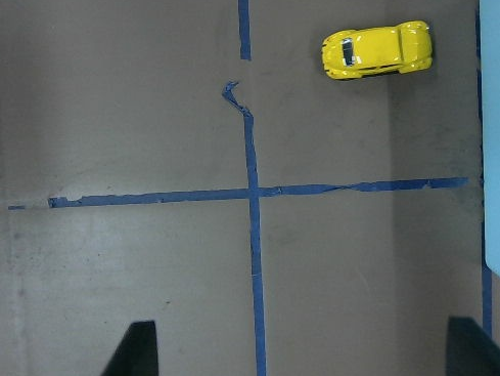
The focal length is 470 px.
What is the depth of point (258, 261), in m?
0.491
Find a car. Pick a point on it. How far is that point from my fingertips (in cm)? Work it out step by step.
Where the fingertips would meet: pixel (299, 332), depth ≈ 16.0 cm
Car: pixel (354, 54), depth ≈ 45.7 cm
Ahead = object depth − fingertip depth = 45.7 − 16.0 = 29.7 cm
Right of the fingertips ≈ 7.3 cm
Down from the fingertips ≈ -15.7 cm
Total distance = √(ahead² + right² + down²) = √(29.7² + 7.3² + (-15.7)²) = 34.4 cm
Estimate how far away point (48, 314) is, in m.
0.493
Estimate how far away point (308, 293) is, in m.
0.493
